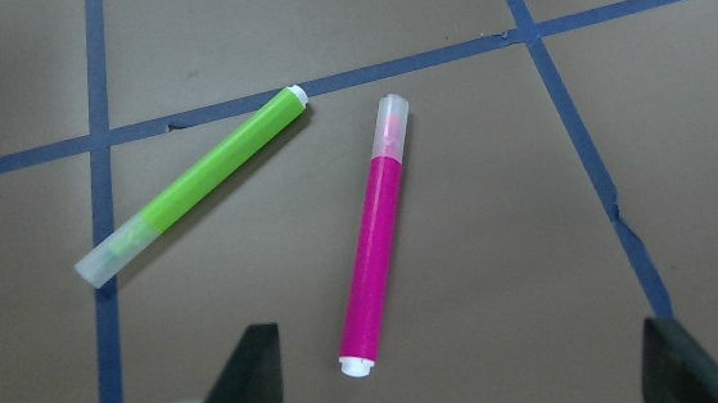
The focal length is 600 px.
What lateral and vertical jog brings the TCP onto the line toward the green pen @ (192, 186) (cm)? No need to be exact. Don't use digits. Answer: Twelve centimetres left, one centimetre up.
Relative to the TCP, is the pink pen @ (373, 238) off to the right? Answer: No.
Tell me how much farther the gripper must advance to line up with the green pen @ (192, 186). Answer in cm. No need to be exact. Don't use digits. Answer: Thirteen centimetres.
Report the distance the pink pen @ (373, 238) lies ahead of the fingertips along the gripper's heading. Answer in cm. No need to be exact. Don't use digits. Answer: Eleven centimetres.
